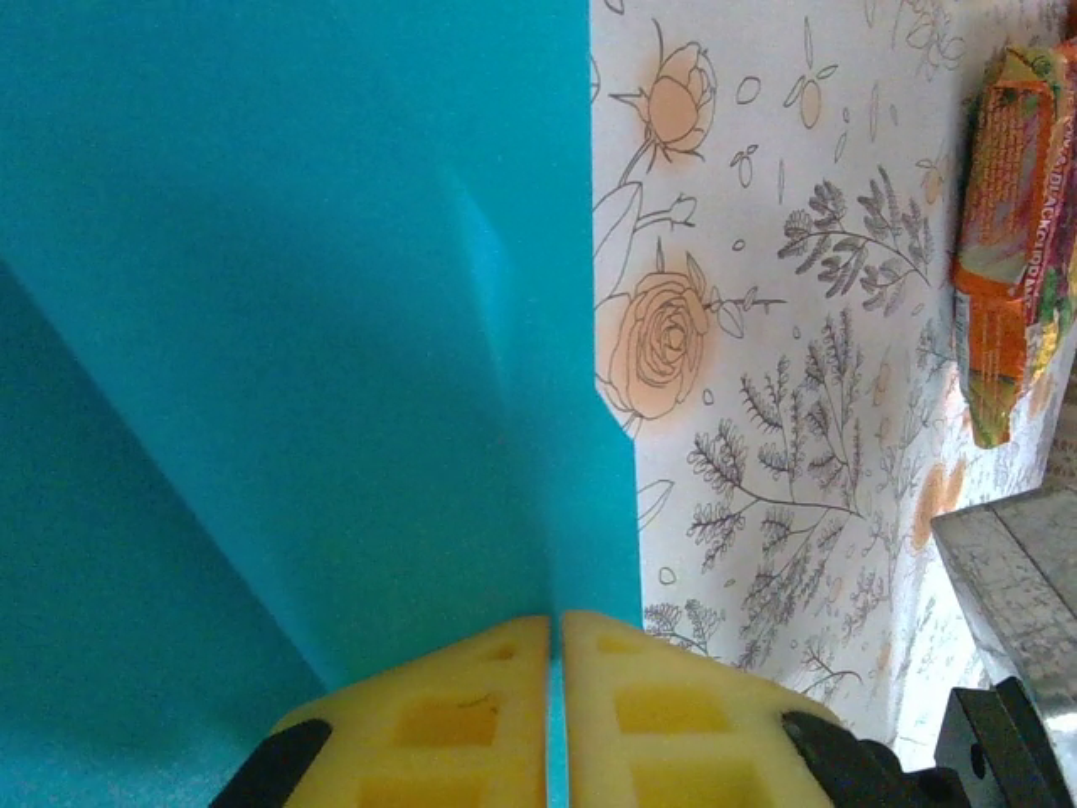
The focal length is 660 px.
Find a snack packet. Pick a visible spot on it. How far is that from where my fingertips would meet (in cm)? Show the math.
Where the fingertips would meet: at (556, 645), depth ≈ 9.4 cm
Snack packet: at (1018, 228), depth ≈ 20.4 cm
Forward = object depth − fingertip depth = 20.4 − 9.4 = 11.0 cm
Right of the fingertips ≈ 14.8 cm
Down from the fingertips ≈ -9.0 cm
Straight-line distance = √(forward² + right² + down²) = √(11.0² + 14.8² + (-9.0)²) = 20.5 cm
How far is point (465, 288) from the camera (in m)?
0.080
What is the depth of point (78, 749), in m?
0.061
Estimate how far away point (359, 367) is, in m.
0.073
